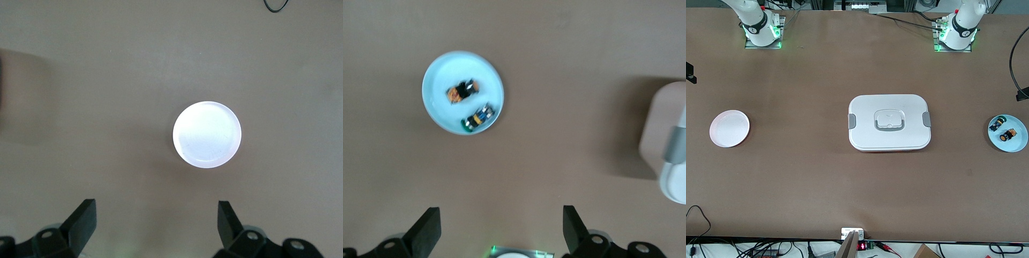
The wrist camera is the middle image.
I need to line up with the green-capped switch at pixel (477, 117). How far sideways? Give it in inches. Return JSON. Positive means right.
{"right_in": -3}
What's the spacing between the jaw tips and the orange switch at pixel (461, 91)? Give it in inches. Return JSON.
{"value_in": 13}
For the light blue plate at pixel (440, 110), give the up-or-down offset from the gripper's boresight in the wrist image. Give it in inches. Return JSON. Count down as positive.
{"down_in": -3}
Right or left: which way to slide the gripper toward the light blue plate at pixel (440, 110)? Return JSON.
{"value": "left"}
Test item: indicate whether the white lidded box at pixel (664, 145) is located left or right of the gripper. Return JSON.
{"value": "right"}
